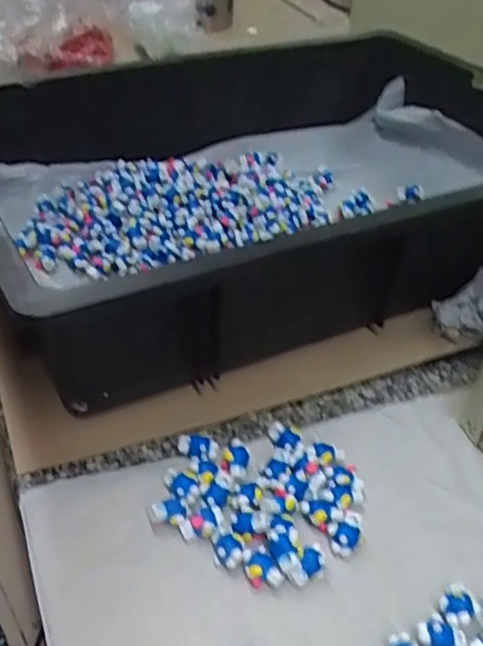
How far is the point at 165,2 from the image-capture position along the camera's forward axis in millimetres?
839

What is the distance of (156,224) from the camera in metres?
0.490

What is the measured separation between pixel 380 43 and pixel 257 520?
48.2 cm

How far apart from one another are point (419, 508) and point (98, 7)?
0.791 metres

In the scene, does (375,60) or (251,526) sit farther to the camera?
(375,60)

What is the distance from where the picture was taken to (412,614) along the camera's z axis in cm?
28.5

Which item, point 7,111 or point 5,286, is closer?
point 5,286

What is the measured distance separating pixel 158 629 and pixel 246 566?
5.0 centimetres

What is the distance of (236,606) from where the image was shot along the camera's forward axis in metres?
0.289

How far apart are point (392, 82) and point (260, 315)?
360 mm

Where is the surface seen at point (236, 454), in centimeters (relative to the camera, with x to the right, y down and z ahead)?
(-0.3, 7.1, 34.0)

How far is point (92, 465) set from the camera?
342 mm

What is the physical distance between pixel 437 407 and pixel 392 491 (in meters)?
0.074

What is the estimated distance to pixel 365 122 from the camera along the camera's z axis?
64.9 cm

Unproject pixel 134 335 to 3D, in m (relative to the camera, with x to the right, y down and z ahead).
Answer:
(-0.055, 0.007, 0.327)

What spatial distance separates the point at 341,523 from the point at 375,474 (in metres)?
0.043

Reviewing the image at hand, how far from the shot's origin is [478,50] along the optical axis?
0.710 metres

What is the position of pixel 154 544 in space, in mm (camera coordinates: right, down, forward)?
(-44, 111, 309)

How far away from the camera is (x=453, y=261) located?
0.425 meters

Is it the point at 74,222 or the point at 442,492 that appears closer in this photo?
the point at 442,492

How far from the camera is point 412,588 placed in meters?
0.295

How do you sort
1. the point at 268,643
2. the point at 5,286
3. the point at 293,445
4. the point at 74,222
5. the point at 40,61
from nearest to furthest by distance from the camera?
1. the point at 268,643
2. the point at 5,286
3. the point at 293,445
4. the point at 74,222
5. the point at 40,61

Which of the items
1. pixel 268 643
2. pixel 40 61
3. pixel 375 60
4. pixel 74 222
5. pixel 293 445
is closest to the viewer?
pixel 268 643
